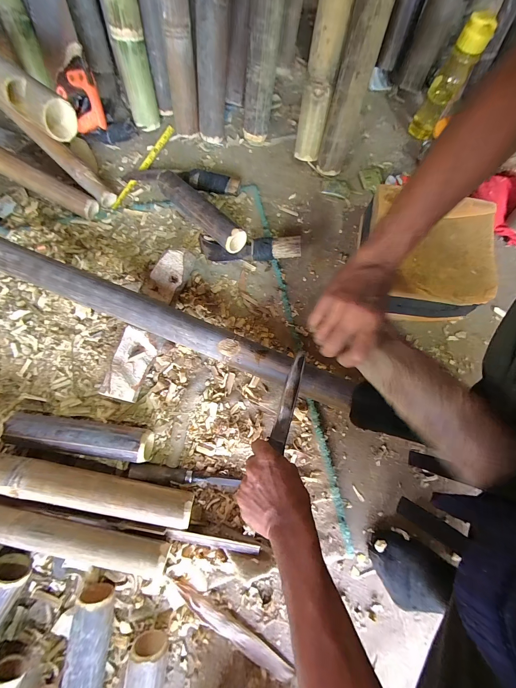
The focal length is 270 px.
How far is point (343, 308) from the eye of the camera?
32.6 cm

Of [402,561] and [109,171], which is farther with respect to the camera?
[109,171]

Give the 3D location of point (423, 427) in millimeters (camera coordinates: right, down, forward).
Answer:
(174, 87, 278)

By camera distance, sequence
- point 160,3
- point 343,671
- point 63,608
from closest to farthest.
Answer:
point 343,671, point 63,608, point 160,3

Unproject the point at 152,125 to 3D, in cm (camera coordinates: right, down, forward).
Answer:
(-27.6, -56.8, 69.1)

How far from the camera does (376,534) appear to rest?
0.465 meters

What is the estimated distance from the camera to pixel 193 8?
0.513 metres

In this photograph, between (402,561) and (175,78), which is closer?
(402,561)

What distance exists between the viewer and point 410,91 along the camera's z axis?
0.707 m

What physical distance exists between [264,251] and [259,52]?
1.331ft

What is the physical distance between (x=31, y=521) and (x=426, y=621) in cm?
65.4

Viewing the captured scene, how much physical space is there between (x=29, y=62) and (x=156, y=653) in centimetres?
122.0

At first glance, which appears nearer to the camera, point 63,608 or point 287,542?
point 287,542

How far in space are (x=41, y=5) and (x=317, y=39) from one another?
0.587m

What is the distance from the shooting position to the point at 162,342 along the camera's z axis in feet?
1.725

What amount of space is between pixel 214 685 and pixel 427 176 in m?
0.765

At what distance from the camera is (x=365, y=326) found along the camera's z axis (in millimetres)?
312

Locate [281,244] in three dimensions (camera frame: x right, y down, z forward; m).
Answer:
(0.051, -0.217, 0.580)

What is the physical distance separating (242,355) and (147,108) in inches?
26.85

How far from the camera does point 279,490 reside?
347 mm

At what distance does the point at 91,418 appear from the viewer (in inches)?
20.25

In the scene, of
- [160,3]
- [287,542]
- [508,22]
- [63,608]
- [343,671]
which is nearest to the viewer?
[343,671]

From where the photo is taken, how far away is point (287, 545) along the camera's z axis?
1.006 ft
